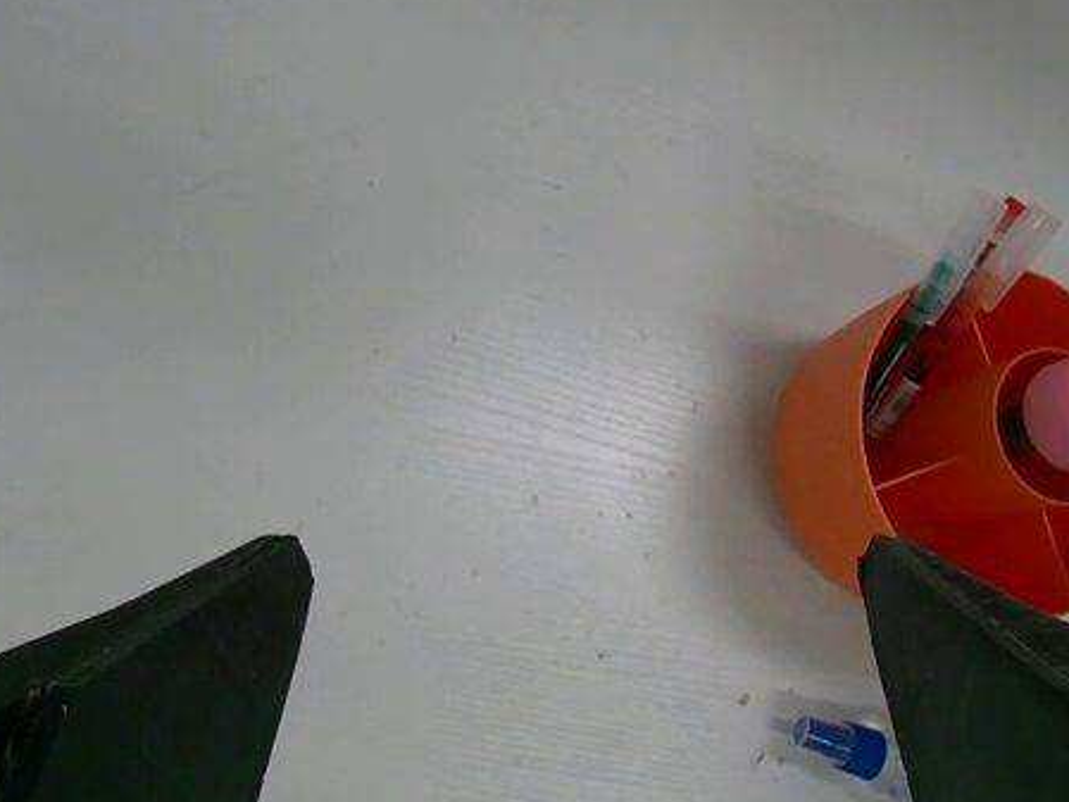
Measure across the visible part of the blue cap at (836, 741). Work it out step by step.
True size: about 4.5 cm
Opposite edges: (794, 724), (887, 761)
Apparent size = sqrt((887 - 794)^2 + (761 - 724)^2) = 100 px
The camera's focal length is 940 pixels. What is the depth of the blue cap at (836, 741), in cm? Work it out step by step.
Depth = focal length * true size / apparent size = 940 * 4.5 / 100 = 42.3 cm
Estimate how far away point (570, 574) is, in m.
0.405
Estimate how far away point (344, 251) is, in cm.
39.7
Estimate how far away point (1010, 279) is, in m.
0.364
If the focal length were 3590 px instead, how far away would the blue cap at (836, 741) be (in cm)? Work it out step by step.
Depth = focal length * true size / apparent size = 3590 * 4.5 / 100 = 161.6 cm
